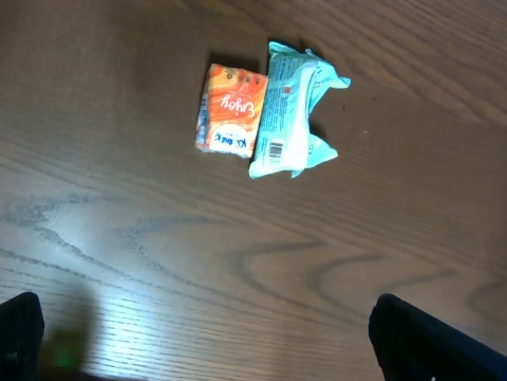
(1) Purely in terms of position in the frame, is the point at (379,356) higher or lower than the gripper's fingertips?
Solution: Lower
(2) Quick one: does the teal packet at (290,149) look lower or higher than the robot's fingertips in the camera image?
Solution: Higher
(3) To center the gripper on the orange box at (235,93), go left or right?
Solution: Right
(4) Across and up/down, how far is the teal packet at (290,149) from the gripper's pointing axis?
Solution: 7.8 centimeters right, 3.2 centimeters down
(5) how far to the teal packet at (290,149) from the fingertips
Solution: 24.3 centimeters
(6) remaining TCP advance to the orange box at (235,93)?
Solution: 23.4 centimeters
